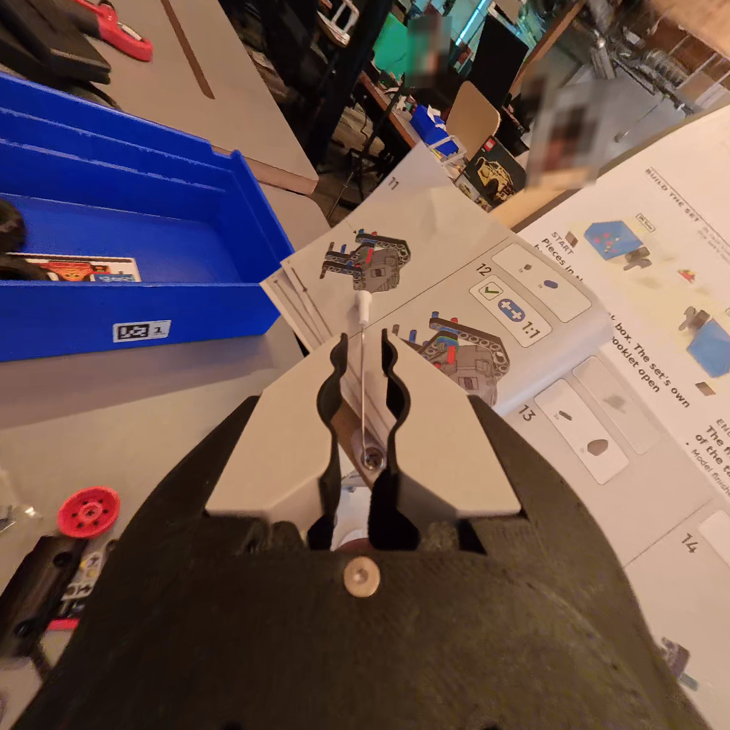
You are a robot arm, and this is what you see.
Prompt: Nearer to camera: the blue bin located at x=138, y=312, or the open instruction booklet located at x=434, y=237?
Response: The open instruction booklet.

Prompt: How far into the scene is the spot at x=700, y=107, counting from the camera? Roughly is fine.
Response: 4.41m.

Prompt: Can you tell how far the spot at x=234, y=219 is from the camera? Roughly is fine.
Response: 0.39m.

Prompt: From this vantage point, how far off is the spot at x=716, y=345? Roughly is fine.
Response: 0.17m.

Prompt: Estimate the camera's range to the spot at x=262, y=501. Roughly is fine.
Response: 0.06m.

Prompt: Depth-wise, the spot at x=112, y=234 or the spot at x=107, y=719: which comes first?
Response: The spot at x=107, y=719.

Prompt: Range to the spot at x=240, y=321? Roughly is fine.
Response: 0.32m.

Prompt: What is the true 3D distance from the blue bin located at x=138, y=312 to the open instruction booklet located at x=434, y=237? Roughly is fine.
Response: 0.23m.

